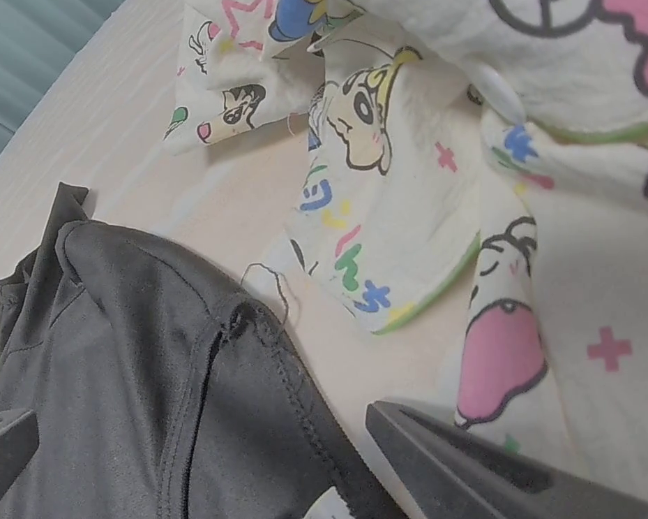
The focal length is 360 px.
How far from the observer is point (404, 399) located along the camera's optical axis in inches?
4.21

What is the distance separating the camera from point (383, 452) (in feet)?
0.31

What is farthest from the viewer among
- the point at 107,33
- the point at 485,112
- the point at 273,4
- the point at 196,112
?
the point at 107,33

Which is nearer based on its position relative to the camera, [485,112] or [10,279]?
[485,112]

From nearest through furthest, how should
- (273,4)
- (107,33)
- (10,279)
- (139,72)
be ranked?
(273,4) < (10,279) < (139,72) < (107,33)

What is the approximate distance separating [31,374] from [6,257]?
0.829 feet

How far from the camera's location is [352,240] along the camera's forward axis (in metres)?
0.10

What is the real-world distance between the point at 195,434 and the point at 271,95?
141mm

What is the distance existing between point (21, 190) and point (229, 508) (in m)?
0.56

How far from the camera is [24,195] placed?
390mm

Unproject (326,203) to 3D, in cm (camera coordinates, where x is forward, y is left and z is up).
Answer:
(10.3, -0.1, 1.5)

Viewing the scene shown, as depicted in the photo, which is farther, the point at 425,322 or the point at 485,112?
the point at 425,322

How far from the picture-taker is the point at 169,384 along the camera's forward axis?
13.5cm

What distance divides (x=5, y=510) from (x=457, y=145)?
0.28 m

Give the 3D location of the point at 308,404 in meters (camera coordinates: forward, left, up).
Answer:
(0.113, 0.003, -0.045)

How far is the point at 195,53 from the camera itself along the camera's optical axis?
0.20 meters

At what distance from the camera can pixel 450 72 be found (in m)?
0.09

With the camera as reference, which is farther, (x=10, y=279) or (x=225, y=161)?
(x=10, y=279)

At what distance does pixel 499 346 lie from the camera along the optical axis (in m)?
0.07

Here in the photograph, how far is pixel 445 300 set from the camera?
0.374ft

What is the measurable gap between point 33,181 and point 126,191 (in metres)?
0.32

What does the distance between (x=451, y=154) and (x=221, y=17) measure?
0.273 feet

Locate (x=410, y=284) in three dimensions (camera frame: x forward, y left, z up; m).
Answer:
(0.093, -0.021, -0.006)
